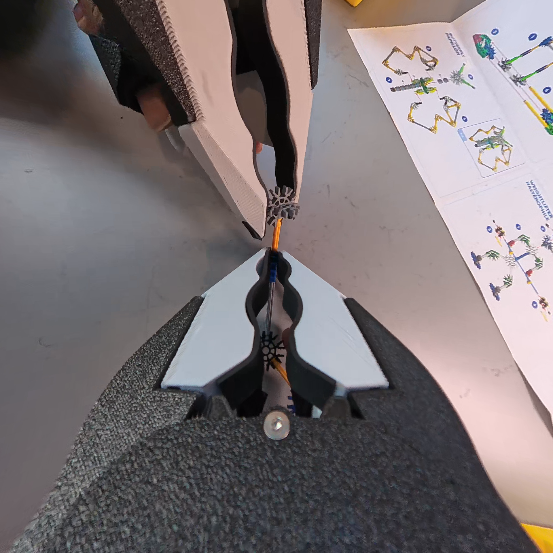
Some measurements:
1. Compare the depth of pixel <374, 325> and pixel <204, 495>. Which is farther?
pixel <374, 325>
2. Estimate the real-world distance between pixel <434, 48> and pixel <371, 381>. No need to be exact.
~354mm
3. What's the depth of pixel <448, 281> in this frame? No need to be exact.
~192mm
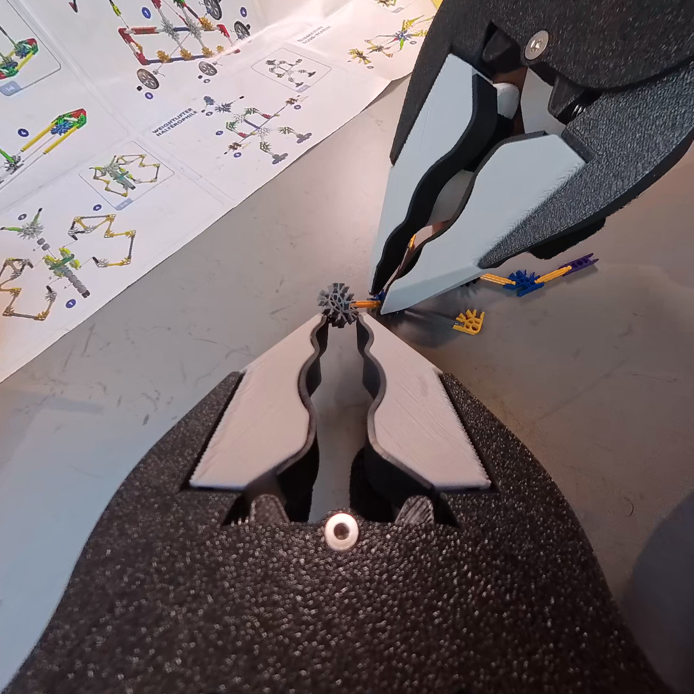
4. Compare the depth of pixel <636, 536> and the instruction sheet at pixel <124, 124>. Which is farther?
the instruction sheet at pixel <124, 124>
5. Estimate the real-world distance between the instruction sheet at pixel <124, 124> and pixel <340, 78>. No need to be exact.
~204mm
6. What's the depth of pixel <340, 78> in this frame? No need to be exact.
~278mm
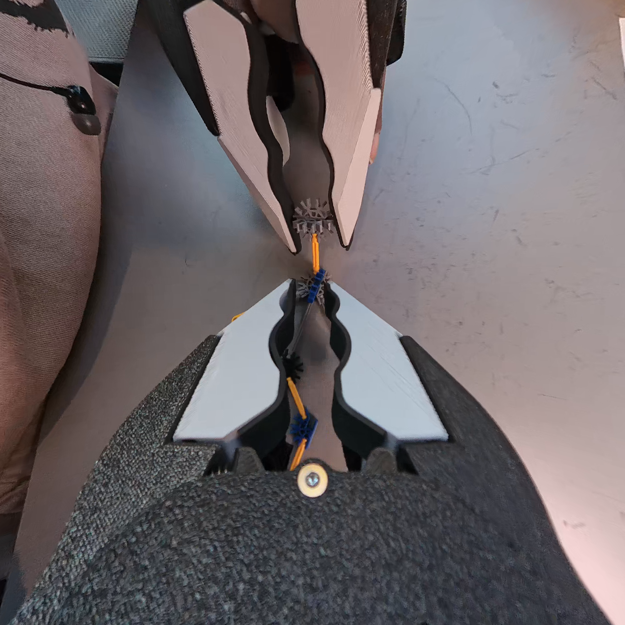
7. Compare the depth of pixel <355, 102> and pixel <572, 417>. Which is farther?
pixel <572, 417>
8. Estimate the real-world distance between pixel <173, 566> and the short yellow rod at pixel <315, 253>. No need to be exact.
~131mm
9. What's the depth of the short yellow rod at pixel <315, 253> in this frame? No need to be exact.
~147mm
